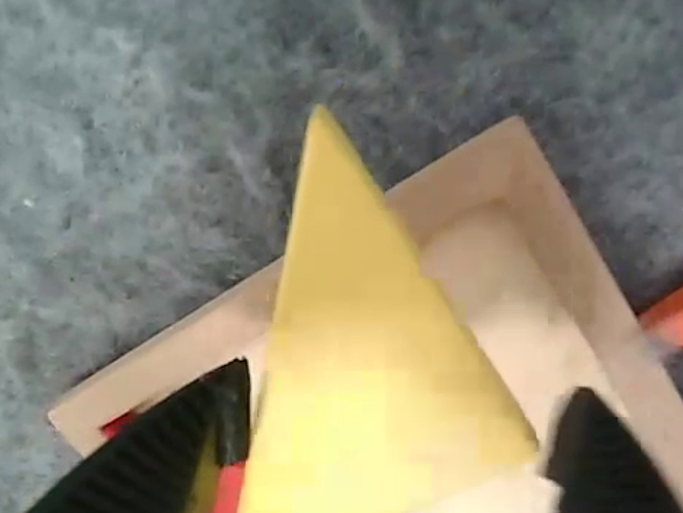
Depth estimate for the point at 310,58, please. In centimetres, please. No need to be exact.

13 centimetres.

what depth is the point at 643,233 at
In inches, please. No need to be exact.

5 inches.

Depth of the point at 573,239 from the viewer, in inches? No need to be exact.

5 inches.

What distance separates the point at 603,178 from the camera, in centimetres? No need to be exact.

13 centimetres.

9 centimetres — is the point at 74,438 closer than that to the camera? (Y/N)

N.

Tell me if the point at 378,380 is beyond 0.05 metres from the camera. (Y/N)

Y.

